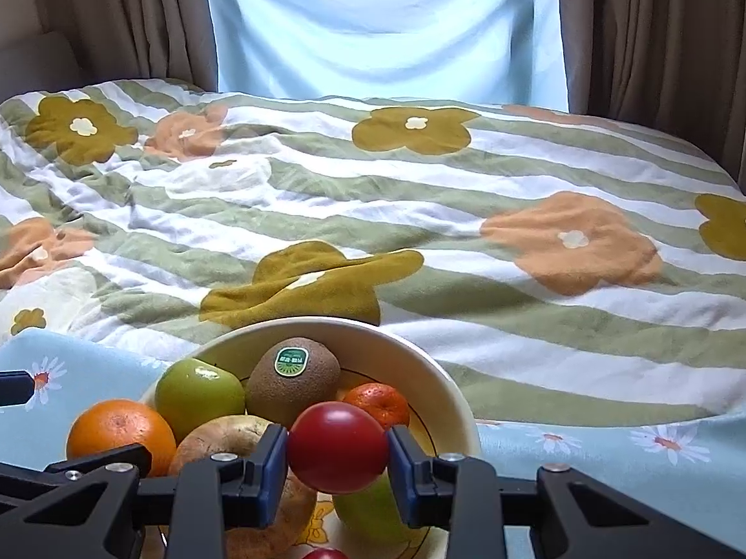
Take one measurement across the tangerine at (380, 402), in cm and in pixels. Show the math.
True span ≈ 3.5 cm
Opposite edges: (357, 386), (410, 422)
Span in the image = √((410 − 357)² + (422 − 386)²) = 64 px
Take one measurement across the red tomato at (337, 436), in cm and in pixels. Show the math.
True span ≈ 2.7 cm
Opposite edges: (337, 402), (337, 493)
Span in the image = 493 − 402 = 91 px
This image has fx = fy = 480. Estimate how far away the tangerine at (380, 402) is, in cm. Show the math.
Distance from the camera = focal length × true span ÷ span in the image = 480 × 3.5 ÷ 64 = 26.2 cm
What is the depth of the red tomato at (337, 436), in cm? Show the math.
Distance from the camera = focal length × true span ÷ span in the image = 480 × 2.7 ÷ 91 = 14.2 cm
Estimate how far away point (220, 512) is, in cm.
7.7
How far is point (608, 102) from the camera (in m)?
1.096
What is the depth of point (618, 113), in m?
1.075
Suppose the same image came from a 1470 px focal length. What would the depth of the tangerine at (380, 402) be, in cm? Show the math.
Distance from the camera = focal length × true span ÷ span in the image = 1470 × 3.5 ÷ 64 = 80.4 cm
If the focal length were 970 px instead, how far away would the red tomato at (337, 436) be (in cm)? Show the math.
Distance from the camera = focal length × true span ÷ span in the image = 970 × 2.7 ÷ 91 = 28.8 cm
